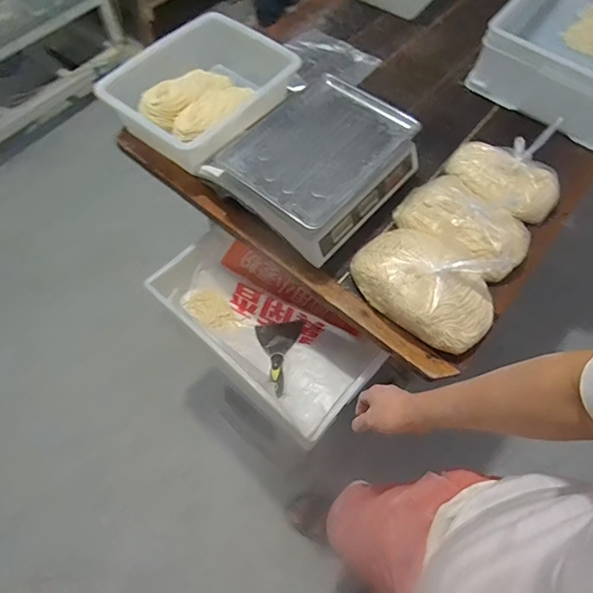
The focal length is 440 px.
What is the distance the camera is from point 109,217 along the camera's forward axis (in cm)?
228.9

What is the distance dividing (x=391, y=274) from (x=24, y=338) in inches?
68.79

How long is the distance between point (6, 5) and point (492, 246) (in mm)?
2033

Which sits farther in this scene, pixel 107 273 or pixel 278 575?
pixel 107 273

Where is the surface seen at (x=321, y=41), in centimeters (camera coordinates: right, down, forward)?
(6.7, -67.7, 115.4)

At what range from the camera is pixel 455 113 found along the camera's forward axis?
106.3cm

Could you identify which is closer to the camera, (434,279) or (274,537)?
(434,279)

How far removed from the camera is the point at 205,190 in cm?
91.2

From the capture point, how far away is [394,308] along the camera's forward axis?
0.741 meters

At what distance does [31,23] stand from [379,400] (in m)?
2.130

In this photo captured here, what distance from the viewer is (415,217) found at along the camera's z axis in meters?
0.840

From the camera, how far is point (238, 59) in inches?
41.63

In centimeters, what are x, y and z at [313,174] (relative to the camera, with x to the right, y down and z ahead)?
(3.1, -22.4, 79.8)

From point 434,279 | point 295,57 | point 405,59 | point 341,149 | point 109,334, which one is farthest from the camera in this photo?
point 109,334

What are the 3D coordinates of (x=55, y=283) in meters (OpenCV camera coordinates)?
(-1.165, -0.062, 2.106)

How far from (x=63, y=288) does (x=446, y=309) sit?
1.980 metres

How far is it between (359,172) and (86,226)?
1.871 m

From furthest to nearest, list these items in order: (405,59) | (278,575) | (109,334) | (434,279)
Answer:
(109,334)
(278,575)
(405,59)
(434,279)

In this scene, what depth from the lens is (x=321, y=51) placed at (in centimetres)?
114.3

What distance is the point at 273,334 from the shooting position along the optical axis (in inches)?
39.99

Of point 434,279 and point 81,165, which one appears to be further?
point 81,165

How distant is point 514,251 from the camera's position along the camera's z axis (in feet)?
2.652

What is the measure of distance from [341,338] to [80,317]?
63.86 inches
